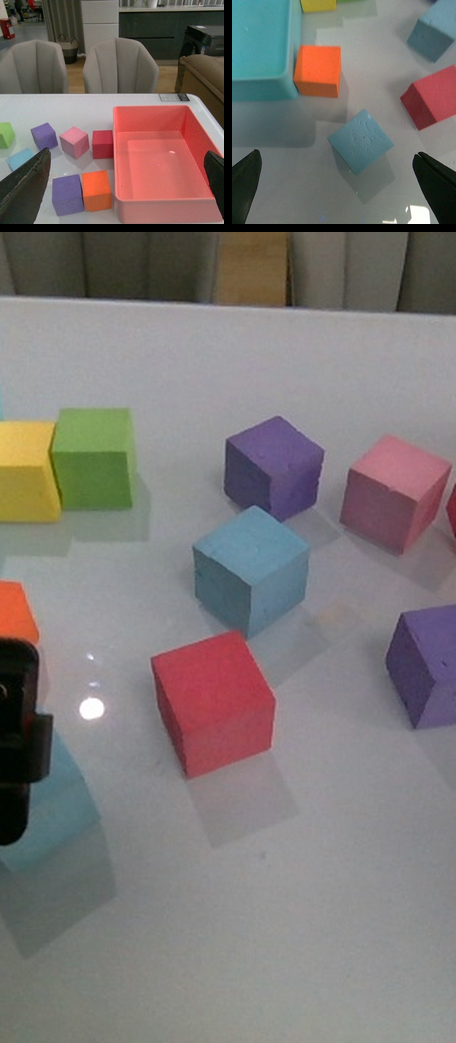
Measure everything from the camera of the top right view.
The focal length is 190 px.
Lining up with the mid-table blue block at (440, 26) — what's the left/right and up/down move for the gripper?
16.1 cm right, 4.7 cm up.
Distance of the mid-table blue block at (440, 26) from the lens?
About 26.1 cm.
